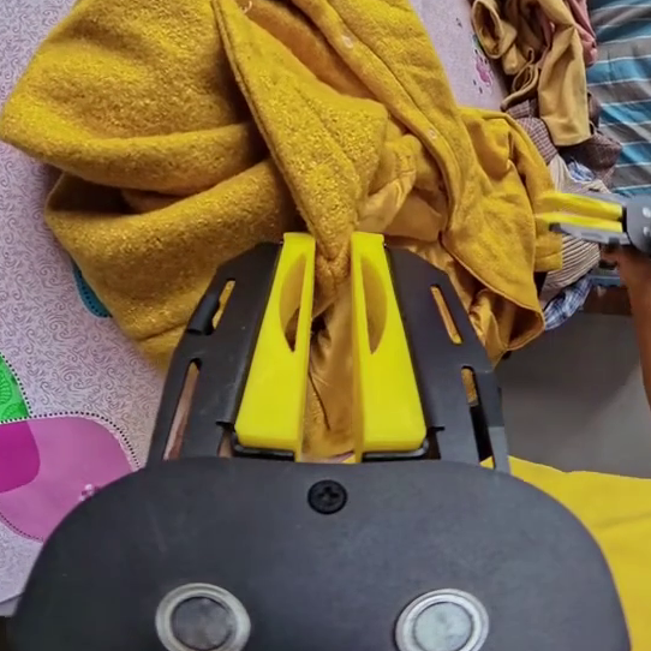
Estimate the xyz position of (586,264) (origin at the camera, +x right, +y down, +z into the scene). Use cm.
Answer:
(62.8, -10.8, 66.6)

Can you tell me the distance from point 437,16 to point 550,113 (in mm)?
369

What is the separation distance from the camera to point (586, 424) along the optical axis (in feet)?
5.588

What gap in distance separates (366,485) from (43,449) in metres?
0.272

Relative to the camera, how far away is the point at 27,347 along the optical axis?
0.611ft

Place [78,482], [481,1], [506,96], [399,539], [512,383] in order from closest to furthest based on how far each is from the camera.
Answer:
[399,539]
[78,482]
[481,1]
[506,96]
[512,383]

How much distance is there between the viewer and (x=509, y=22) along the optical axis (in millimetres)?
539

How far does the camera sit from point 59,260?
0.624 ft

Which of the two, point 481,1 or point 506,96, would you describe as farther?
point 506,96

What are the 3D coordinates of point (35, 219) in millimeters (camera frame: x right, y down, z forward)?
(-200, -60, 172)

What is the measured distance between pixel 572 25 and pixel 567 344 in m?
1.688

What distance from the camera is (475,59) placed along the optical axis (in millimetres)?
523

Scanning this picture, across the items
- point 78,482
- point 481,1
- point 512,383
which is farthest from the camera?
point 512,383

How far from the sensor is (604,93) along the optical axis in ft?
2.225

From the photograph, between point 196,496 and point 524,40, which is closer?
point 196,496

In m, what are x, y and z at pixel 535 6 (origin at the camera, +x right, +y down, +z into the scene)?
(0.548, -0.743, 0.486)

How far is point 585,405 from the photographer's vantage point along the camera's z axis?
5.513ft

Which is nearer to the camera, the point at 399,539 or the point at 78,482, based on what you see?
the point at 399,539

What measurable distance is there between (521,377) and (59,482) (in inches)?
89.89

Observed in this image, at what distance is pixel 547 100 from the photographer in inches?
22.43

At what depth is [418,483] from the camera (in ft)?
0.192

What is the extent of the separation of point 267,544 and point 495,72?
0.923 meters

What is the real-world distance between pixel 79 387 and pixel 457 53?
758mm
